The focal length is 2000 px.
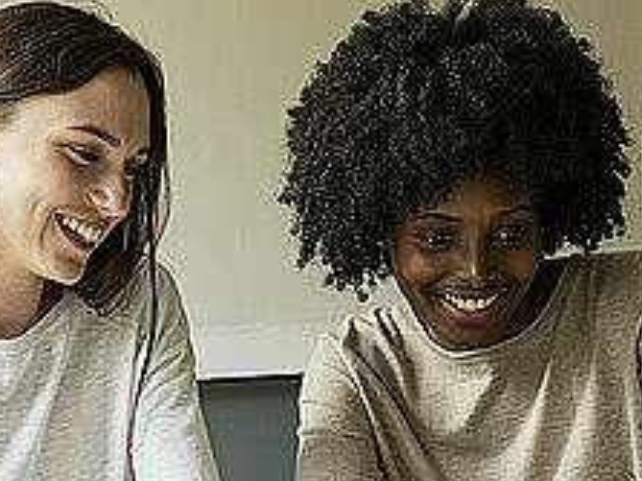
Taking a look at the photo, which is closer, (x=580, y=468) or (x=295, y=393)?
(x=580, y=468)

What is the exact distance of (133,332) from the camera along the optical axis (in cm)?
210

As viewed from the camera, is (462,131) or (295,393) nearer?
(462,131)

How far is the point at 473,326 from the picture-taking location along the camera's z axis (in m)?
2.12

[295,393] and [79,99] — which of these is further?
[295,393]

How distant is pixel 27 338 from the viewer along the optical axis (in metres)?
2.03

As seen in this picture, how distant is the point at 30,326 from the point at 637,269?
67cm

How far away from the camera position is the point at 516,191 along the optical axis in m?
2.13

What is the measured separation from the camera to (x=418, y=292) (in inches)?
84.0

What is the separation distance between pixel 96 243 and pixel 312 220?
364 millimetres

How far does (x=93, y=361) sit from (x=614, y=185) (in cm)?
67

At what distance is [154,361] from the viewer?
2.09 meters

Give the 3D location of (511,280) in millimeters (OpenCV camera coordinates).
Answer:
(198, 42, 2093)

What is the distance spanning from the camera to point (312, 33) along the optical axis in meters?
3.38

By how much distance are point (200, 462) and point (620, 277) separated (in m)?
0.52

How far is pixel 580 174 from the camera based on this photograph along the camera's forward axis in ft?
7.36

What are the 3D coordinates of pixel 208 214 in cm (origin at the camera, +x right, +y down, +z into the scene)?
(-19, -4, 333)

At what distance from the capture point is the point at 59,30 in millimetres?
2029

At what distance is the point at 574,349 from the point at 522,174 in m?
0.20

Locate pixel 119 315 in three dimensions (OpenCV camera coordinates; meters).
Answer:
(-0.21, 0.08, 2.11)

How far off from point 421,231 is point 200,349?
49.1 inches
